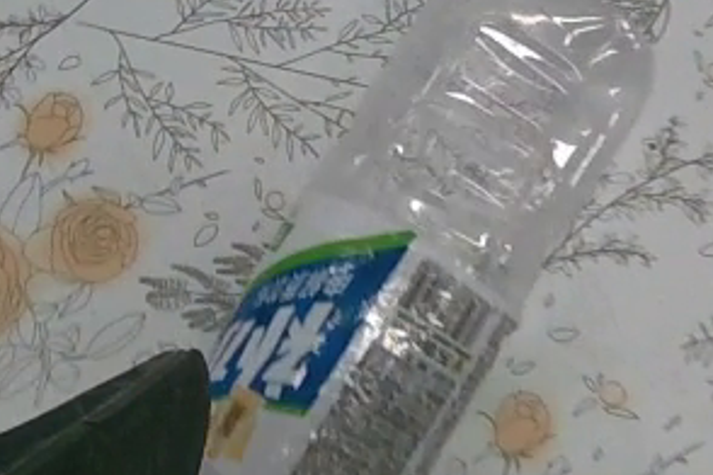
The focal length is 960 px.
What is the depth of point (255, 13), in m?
0.30
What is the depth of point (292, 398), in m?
0.22
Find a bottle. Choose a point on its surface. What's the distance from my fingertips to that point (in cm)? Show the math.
Where the fingertips would meet: at (486, 378), depth ≈ 14.9 cm
Bottle: at (377, 316), depth ≈ 22.5 cm
Ahead = object depth − fingertip depth = 22.5 − 14.9 = 7.6 cm
Right of the fingertips ≈ -2.6 cm
Down from the fingertips ≈ -0.5 cm
Total distance = √(ahead² + right² + down²) = √(7.6² + (-2.6)² + (-0.5)²) = 8.0 cm
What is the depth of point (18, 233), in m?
0.29
